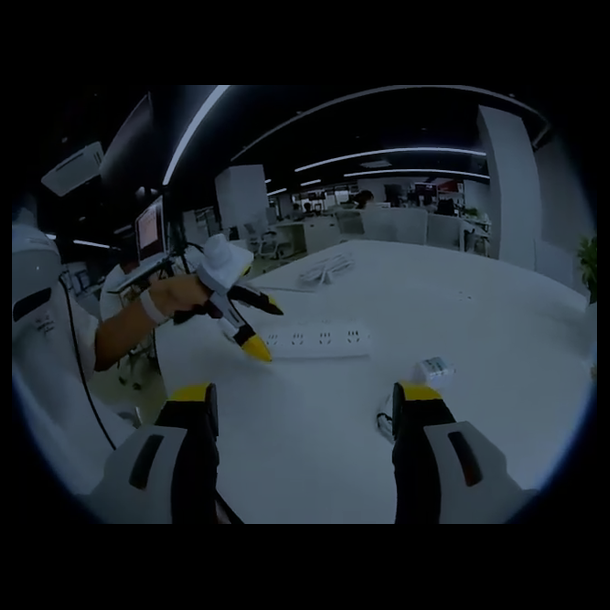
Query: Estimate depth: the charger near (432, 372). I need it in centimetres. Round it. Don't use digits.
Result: Eighteen centimetres
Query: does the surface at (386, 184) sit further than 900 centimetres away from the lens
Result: No
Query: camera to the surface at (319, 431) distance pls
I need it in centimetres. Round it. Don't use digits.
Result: Nineteen centimetres
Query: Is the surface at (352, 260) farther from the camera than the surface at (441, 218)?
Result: No
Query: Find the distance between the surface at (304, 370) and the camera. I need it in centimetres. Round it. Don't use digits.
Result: Twenty-eight centimetres
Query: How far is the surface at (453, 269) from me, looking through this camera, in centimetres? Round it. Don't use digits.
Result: Fifty-three centimetres
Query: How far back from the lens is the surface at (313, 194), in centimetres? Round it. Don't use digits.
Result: Four hundred seventy-one centimetres
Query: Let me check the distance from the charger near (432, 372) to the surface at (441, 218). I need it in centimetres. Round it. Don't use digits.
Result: One hundred eighty centimetres
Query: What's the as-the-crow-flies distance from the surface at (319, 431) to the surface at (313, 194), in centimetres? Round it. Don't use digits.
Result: Five hundred fifty-three centimetres
